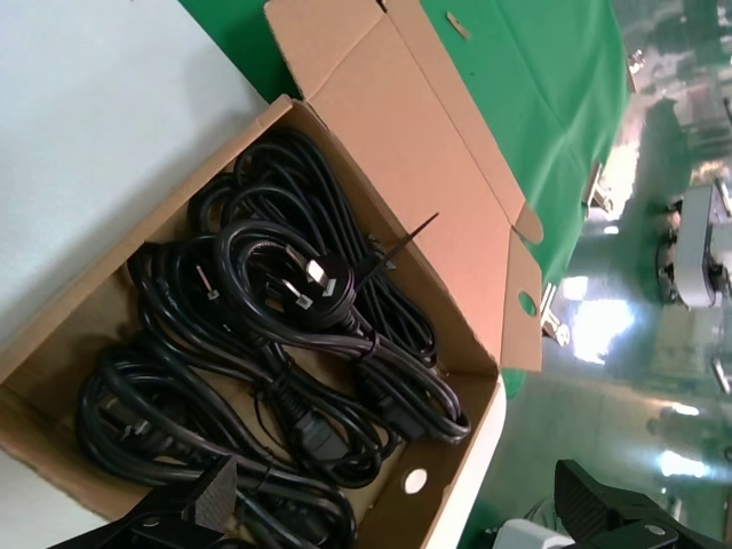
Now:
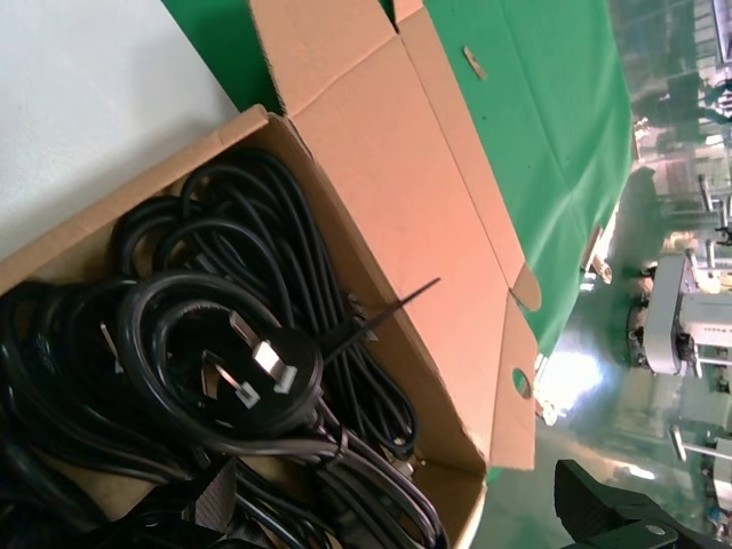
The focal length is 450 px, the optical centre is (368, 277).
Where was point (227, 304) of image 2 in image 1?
[280, 243]
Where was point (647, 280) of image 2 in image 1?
[675, 215]
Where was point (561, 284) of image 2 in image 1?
[562, 218]
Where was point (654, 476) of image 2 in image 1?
[699, 411]
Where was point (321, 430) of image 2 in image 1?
[359, 332]
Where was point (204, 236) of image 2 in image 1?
[254, 199]
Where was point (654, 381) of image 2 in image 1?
[692, 317]
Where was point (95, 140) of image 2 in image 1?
[167, 137]
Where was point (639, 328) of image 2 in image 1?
[670, 265]
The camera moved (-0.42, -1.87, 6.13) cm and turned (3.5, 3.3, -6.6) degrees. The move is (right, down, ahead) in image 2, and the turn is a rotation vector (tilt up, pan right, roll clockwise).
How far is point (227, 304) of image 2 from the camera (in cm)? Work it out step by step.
Same point in image 1: (280, 243)
Lens distortion: small
With the camera's turn undone = (280, 243) rotated by (-3.5, -3.3, 6.6) degrees = (256, 259)
Shift in y = 259 − 304 = -45 px
Pixels from centre = 259 − 277 = -18 px
Depth = (focal length × move down − pixels from centre × move ahead) / shift = (450 × (-1.87) − (-18) × 6.13) / (-45) = (-841.5 − (-110.34)) / (-45) = -731.16 / (-45) = 16.2 cm
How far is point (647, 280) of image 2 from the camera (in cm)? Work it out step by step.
Same point in image 1: (675, 215)
Lens distortion: small
With the camera's turn undone = (675, 215) rotated by (-3.5, -3.3, 6.6) degrees = (641, 277)
Shift in x = 641 − 647 = -6 px, too small to triangulate
Depth by eye ≈ 314.4 cm
